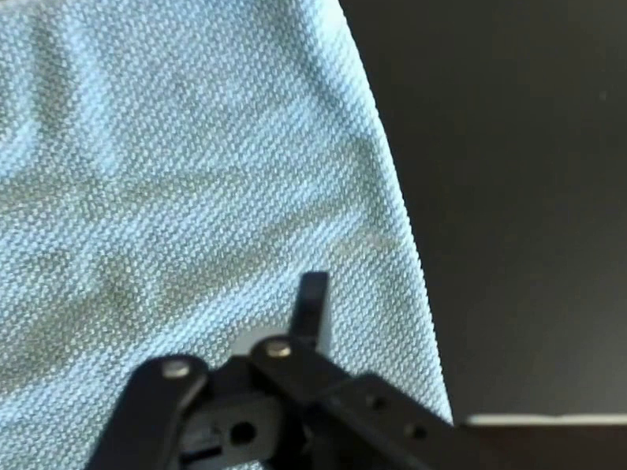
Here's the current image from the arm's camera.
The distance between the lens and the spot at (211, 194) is 35 cm.
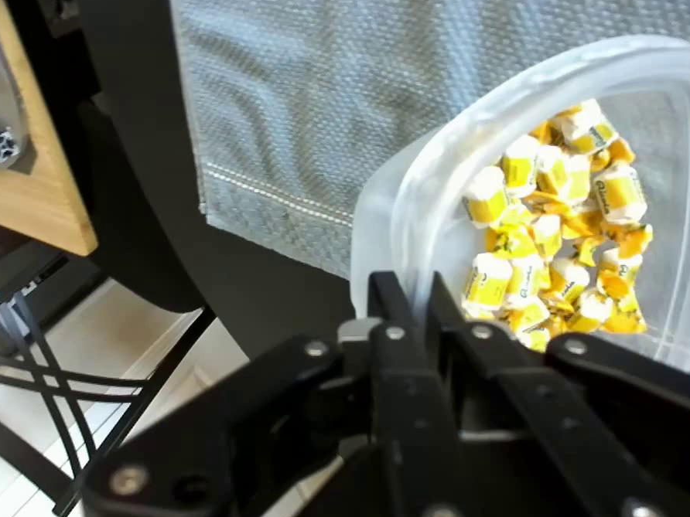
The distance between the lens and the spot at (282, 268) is 50 cm.
